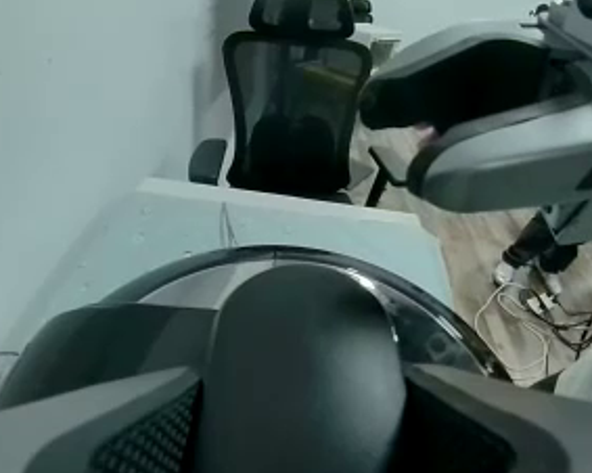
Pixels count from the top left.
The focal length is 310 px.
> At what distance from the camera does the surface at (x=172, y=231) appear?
about 21 inches
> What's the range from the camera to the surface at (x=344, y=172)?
about 48 inches
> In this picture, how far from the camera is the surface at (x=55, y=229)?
about 19 inches
